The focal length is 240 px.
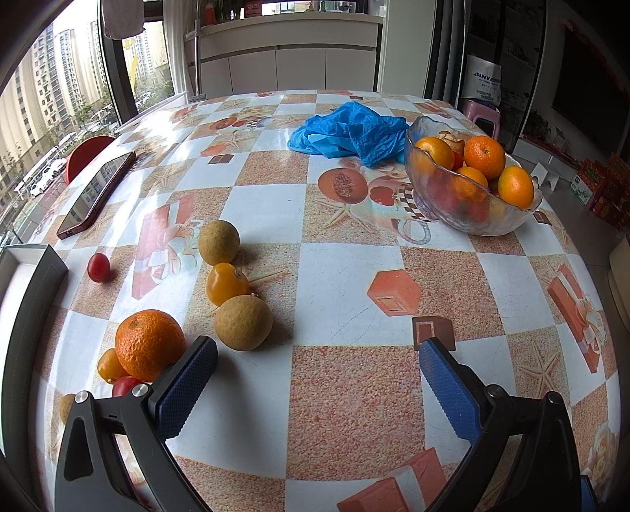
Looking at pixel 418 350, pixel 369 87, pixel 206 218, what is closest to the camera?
pixel 418 350

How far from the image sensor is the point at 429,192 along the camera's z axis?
0.150m

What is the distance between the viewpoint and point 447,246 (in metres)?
0.155

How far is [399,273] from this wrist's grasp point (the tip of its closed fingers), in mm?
60

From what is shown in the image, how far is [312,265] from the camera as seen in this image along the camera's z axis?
0.473ft

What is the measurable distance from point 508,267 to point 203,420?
0.726 feet

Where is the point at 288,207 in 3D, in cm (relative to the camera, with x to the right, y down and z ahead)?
(-2.1, -4.6, 17.5)

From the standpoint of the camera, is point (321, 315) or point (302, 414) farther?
point (321, 315)

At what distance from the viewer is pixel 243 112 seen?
32.8 cm

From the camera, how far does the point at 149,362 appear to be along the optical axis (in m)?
0.082

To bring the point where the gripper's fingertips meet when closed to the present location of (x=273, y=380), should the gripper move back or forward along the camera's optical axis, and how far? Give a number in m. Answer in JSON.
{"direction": "back", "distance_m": 0.026}

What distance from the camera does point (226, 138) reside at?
0.260 m

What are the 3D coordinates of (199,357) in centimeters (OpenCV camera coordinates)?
(-5.0, 3.7, 8.9)

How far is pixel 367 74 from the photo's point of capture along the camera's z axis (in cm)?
106.3

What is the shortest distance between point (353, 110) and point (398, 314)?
0.210 m

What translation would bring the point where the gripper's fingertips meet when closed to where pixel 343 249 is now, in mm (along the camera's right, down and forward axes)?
(16, -47, 21)

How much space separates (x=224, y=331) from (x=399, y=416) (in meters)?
0.090

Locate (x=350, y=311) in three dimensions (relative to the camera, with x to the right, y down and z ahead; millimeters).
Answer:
(17, 22, 126)

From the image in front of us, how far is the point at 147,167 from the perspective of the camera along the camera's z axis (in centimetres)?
23.5

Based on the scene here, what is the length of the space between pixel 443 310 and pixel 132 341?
16.2cm

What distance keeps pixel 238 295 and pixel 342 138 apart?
180 mm

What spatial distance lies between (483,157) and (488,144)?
0.015m

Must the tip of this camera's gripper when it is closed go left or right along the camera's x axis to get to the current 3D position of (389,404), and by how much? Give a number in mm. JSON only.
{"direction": "right", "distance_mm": 34}

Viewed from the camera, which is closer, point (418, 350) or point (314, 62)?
point (418, 350)

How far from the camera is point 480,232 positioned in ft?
0.483

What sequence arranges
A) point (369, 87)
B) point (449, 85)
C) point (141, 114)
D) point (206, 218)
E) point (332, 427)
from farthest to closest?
point (369, 87), point (449, 85), point (141, 114), point (206, 218), point (332, 427)

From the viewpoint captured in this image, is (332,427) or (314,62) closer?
(332,427)
